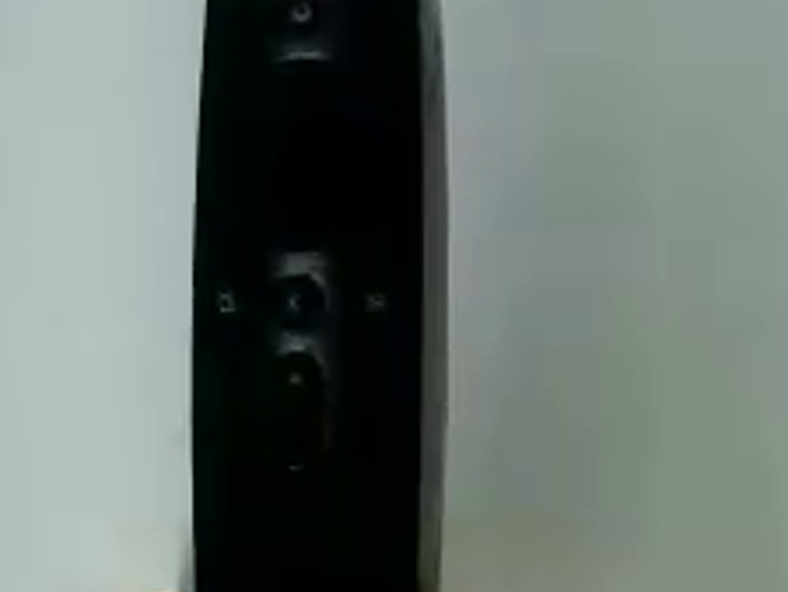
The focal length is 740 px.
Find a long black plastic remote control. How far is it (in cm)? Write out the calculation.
Pixel: (313, 85)
Opposite edges: (193, 345), (421, 347)
Span in the image = sqrt((421 - 193)**2 + (347 - 345)**2) = 228 px
Actual span ~ 3.6 cm
Distance = focal length * actual span / span in the image = 740 * 3.6 / 228 = 11.7 cm
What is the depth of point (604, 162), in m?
0.137
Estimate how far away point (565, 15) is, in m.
0.140
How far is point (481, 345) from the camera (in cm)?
13.5
